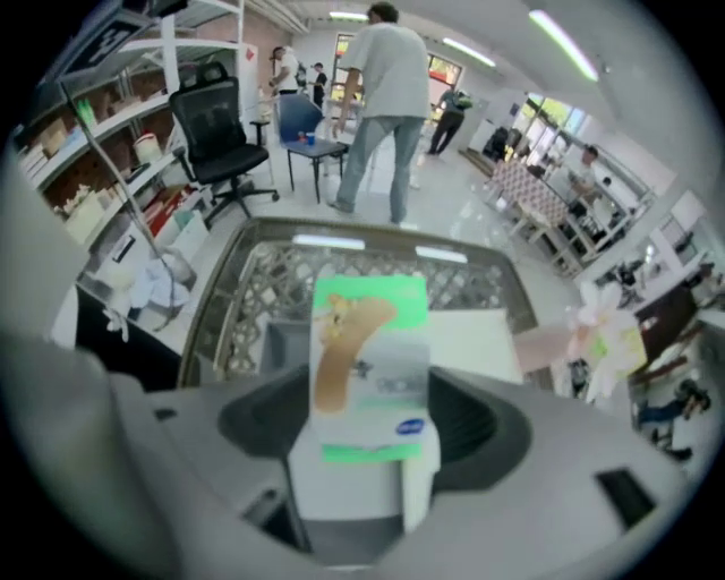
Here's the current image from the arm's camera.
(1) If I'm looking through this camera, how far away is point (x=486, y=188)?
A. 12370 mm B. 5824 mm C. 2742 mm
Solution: C. 2742 mm
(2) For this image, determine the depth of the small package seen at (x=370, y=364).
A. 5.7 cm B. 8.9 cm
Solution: B. 8.9 cm
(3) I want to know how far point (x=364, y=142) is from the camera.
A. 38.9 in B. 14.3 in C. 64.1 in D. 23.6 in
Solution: A. 38.9 in
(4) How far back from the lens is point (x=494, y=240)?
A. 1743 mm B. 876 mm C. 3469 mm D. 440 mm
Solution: A. 1743 mm
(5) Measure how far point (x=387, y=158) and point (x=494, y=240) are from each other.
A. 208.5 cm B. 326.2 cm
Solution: A. 208.5 cm
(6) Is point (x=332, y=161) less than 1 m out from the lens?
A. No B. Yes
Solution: A. No
